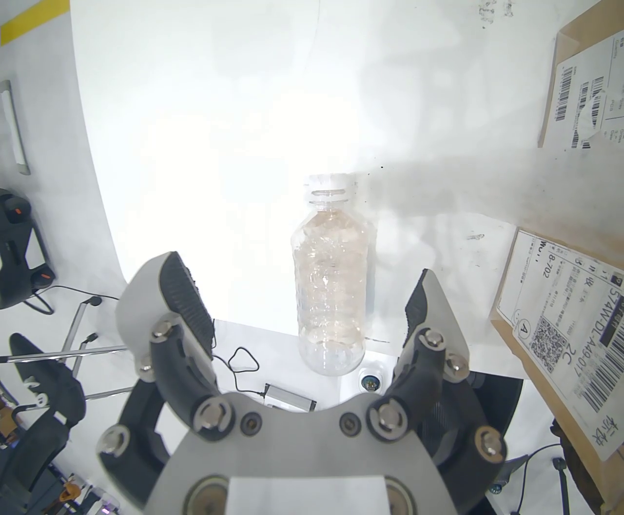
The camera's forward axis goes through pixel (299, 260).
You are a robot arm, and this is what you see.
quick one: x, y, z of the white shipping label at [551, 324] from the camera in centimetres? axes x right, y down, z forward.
(17.3, 4.6, 15.0)
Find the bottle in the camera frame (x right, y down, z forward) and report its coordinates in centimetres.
(2.2, -1.2, 19.2)
